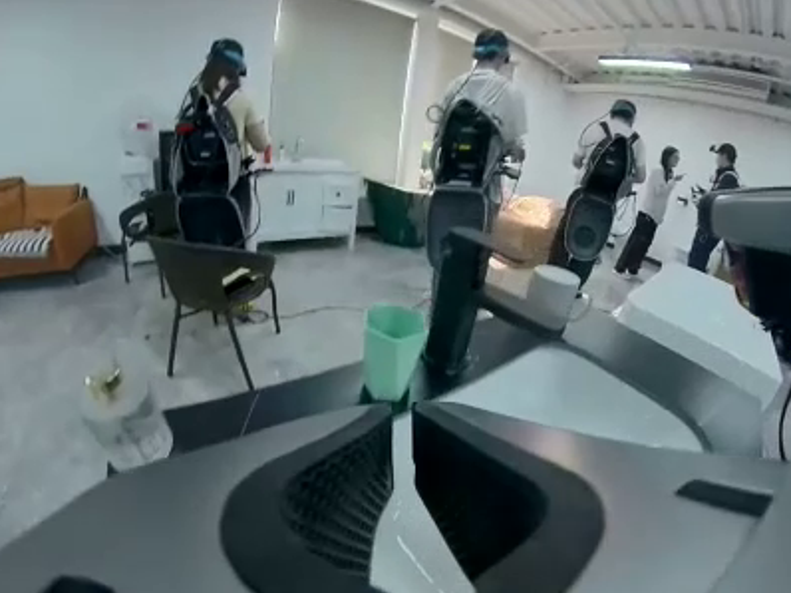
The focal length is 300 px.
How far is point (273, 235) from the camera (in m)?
2.447
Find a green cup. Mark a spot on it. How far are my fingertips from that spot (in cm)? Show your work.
Where the fingertips would meet: at (416, 400), depth ≈ 11.0 cm
Green cup: at (392, 353), depth ≈ 28.6 cm
Forward = object depth − fingertip depth = 28.6 − 11.0 = 17.6 cm
Right of the fingertips ≈ -1.1 cm
Down from the fingertips ≈ 3.6 cm
Distance = √(forward² + right² + down²) = √(17.6² + (-1.1)² + 3.6²) = 18.0 cm
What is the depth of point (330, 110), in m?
2.843
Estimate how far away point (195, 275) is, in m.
1.006
